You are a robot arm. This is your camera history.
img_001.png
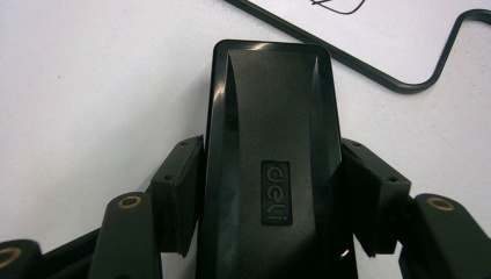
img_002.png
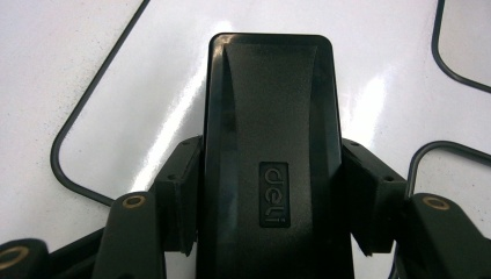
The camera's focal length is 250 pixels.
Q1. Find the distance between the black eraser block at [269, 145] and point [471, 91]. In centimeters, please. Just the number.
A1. 13.3

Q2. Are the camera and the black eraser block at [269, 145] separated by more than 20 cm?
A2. no

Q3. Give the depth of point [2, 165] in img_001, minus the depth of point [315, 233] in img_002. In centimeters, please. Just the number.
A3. 4.2

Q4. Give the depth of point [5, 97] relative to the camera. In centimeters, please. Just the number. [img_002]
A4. 12.8

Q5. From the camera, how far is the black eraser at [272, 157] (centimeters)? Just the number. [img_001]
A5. 8.0

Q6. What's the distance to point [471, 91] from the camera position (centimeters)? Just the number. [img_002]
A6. 13.7

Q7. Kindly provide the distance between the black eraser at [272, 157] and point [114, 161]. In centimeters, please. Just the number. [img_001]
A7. 7.9

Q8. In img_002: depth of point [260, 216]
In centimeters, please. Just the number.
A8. 7.3

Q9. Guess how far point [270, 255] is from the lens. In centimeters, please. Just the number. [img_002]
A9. 7.0

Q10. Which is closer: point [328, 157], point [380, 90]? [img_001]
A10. point [328, 157]

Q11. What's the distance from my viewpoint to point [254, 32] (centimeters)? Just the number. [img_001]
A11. 14.6

